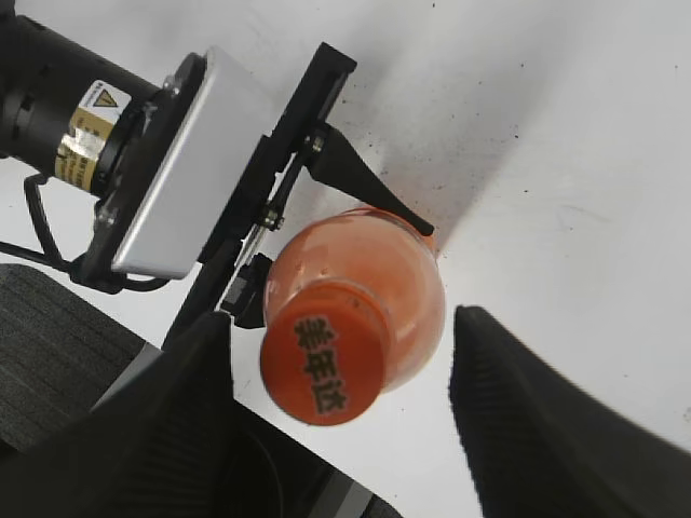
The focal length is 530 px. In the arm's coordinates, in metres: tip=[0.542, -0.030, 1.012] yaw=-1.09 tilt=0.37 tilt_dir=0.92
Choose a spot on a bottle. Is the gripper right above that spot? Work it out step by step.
Bottle: pixel (353, 296)
Spot straight below the gripper: (342, 350)
Error right in the image ≈ 0.002 m
Error up in the image ≈ 0.011 m
Image right, in the arm's axes = (cos(yaw), sin(yaw)) = (cos(-1.09), sin(-1.09)) = (0.462, -0.887)
Image up, in the arm's axes = (-sin(yaw), cos(yaw)) = (0.887, 0.462)
Move = error right × image right + error up × image up = 0.002 × (0.462, -0.887) + 0.011 × (0.887, 0.462) = (0.011, 0.003) m
Goal = tip + move = (0.542, -0.030) + (0.011, 0.003) = (0.553, -0.027) m
Distance to move = √(0.011² + 0.003²) = 0.011 m
Lined up (within 0.02 m)? 0.011 < 0.02, so yes
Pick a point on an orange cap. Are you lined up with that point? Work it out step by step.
Orange cap: pixel (325, 345)
Spot straight below the gripper: (342, 350)
Error right in the image ≈ -0.002 m
Error up in the image ≈ 0.002 m
Image right, in the arm's axes = (cos(yaw), sin(yaw)) = (cos(-1.09), sin(-1.09)) = (0.462, -0.887)
Image up, in the arm's axes = (-sin(yaw), cos(yaw)) = (0.887, 0.462)
Move = error right × image right + error up × image up = -0.002 × (0.462, -0.887) + 0.002 × (0.887, 0.462) = (0.001, 0.003) m
Goal = tip + move = (0.542, -0.030) + (0.001, 0.003) = (0.543, -0.027) m
Distance to move = √(0.001² + 0.003²) = 0.003 m
Lined up (within 0.02 m)? 0.003 < 0.02, so yes
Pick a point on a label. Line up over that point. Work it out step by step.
Label: pixel (102, 107)
Spot straight below the gripper: (342, 350)
Error right in the image ≈ -0.107 m
Error up in the image ≈ 0.068 m
Image right, in the arm's axes = (cos(yaw), sin(yaw)) = (cos(-1.09), sin(-1.09)) = (0.462, -0.887)
Image up, in the arm's axes = (-sin(yaw), cos(yaw)) = (0.887, 0.462)
Move = error right × image right + error up × image up = -0.107 × (0.462, -0.887) + 0.068 × (0.887, 0.462) = (0.011, 0.126) m
Goal = tip + move = (0.542, -0.030) + (0.011, 0.126) = (0.553, 0.096) m
Distance to move = √(0.011² + 0.126²) = 0.126 m
Already lined up (within 0.02 m)? 0.126 ≥ 0.02, so no
